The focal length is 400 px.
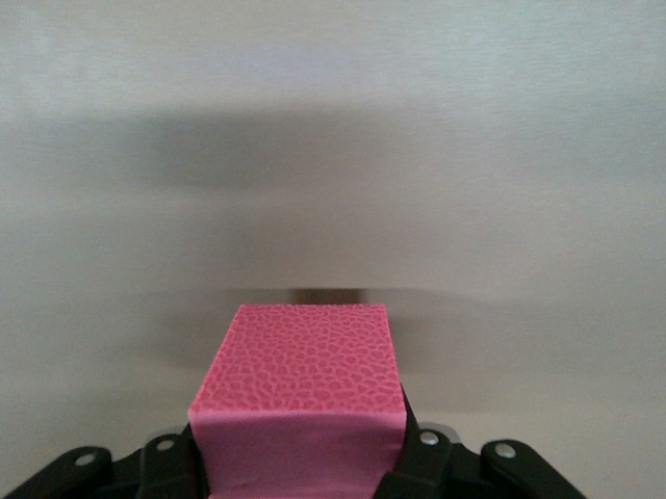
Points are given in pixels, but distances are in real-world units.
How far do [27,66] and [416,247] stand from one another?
17.3 cm

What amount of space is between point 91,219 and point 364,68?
13.6 centimetres

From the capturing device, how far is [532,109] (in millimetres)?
150

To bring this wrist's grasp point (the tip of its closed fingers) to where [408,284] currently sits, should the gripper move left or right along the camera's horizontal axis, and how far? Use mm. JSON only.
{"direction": "right", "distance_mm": 43}

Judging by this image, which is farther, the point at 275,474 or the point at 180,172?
the point at 180,172

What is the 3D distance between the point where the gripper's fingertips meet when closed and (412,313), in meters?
0.060

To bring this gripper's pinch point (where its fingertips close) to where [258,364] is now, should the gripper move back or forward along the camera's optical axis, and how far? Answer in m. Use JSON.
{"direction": "back", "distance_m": 0.036}

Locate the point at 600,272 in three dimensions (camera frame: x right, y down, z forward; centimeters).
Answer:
(11.4, 0.9, 17.1)

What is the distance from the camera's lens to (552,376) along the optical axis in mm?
192

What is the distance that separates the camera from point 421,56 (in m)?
0.146

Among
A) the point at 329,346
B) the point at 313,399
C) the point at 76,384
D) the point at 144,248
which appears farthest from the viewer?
the point at 76,384

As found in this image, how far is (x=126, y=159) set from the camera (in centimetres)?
16.8

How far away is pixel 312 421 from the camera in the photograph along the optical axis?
0.109m

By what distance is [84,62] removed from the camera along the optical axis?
15.5 centimetres

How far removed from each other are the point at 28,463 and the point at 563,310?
1.026 ft

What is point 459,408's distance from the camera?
20.3 centimetres

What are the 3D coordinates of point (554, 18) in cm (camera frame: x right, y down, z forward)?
(7.6, -8.1, 13.9)

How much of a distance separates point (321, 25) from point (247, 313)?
111 millimetres

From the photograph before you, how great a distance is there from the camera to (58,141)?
0.168 meters

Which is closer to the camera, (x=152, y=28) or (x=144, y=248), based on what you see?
(x=152, y=28)

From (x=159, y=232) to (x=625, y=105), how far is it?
0.194 meters

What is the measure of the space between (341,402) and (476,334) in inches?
3.89

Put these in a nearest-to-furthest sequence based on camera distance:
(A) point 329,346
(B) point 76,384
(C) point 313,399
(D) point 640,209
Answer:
1. (C) point 313,399
2. (A) point 329,346
3. (D) point 640,209
4. (B) point 76,384

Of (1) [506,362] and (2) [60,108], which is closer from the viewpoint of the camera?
(2) [60,108]

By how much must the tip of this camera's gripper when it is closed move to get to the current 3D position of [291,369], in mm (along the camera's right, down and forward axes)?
(-3, -23, -39)

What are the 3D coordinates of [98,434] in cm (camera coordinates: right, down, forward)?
(-13.7, 10.6, 23.0)

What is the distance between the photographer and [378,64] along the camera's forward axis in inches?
5.84
